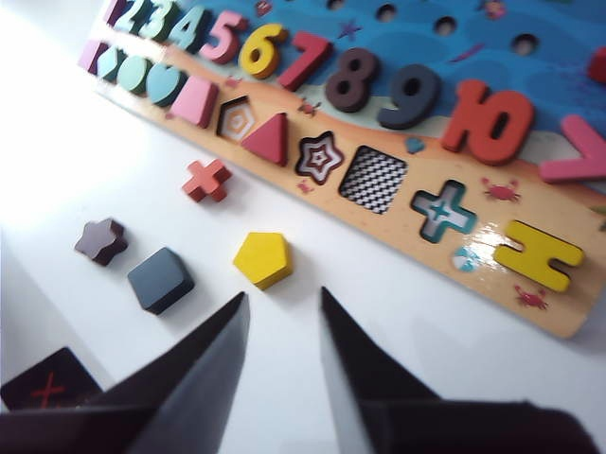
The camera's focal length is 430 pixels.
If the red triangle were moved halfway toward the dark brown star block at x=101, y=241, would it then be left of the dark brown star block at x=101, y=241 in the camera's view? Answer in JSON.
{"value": "no"}

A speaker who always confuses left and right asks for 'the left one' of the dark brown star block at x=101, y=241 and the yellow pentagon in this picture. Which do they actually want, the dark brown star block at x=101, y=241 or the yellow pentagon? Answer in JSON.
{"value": "the yellow pentagon"}

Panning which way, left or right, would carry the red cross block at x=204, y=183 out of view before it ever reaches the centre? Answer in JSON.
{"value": "right"}

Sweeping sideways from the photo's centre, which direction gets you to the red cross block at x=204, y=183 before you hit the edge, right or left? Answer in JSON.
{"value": "left"}

